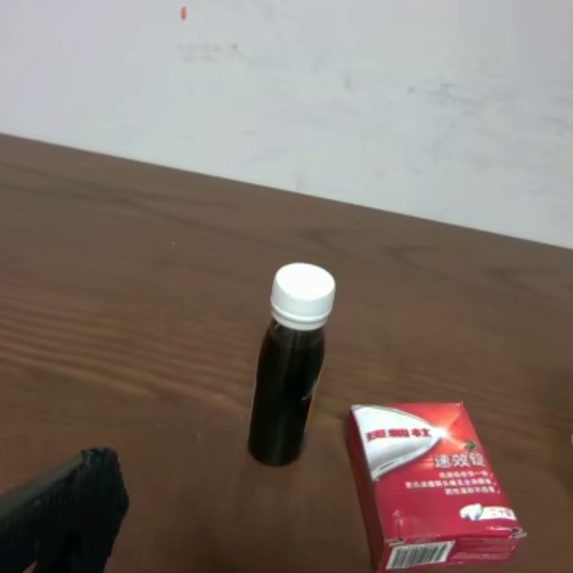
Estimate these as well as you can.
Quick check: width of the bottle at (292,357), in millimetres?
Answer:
29mm
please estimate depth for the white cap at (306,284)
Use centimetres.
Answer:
23.9cm
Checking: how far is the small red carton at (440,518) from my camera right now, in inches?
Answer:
9.6in
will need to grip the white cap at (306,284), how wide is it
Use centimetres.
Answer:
2.8cm
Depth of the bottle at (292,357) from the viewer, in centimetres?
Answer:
25.0cm
